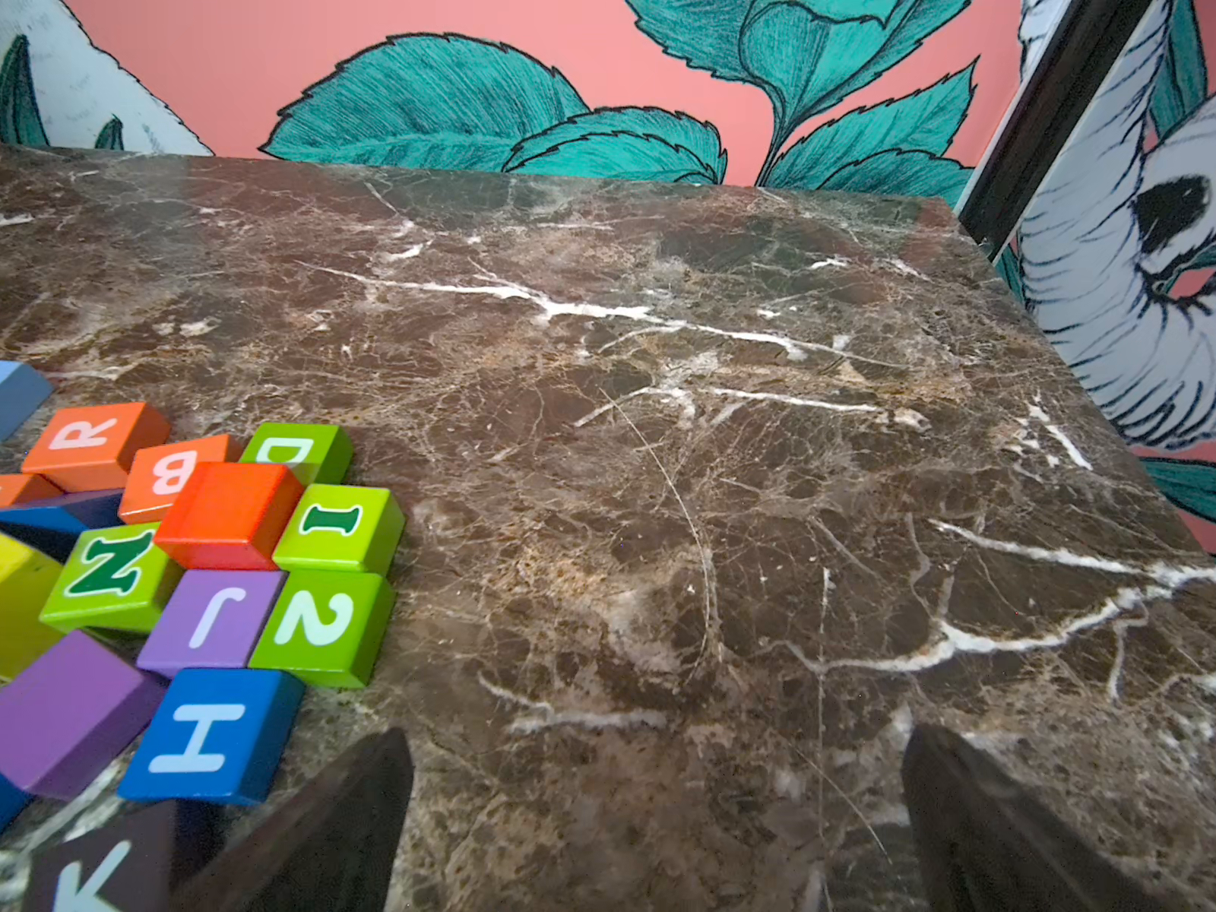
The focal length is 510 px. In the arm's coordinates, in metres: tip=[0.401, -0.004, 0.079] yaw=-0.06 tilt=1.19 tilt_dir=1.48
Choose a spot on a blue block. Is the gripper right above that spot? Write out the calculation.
Blue block: pixel (216, 733)
Going straight down, the gripper lands at: (630, 828)
Gap right in the picture ≈ -0.112 m
Gap up in the picture ≈ 0.014 m
Picture right, in the arm's axes = (cos(yaw), sin(yaw)) = (cos(-0.06), sin(-0.06)) = (0.998, -0.060)
Picture up, in the arm's axes = (-sin(yaw), cos(yaw)) = (0.060, 0.998)
Move = gap right × picture right + gap up × picture up = -0.112 × (0.998, -0.060) + 0.014 × (0.060, 0.998) = (-0.111, 0.021) m
New position = tip + move = (0.401, -0.004) + (-0.111, 0.021) = (0.290, 0.017) m
Length of the move = √((-0.111)² + 0.021²) = 0.113 m
Lined up (within 0.02 m)? 0.113 ≥ 0.02, so no
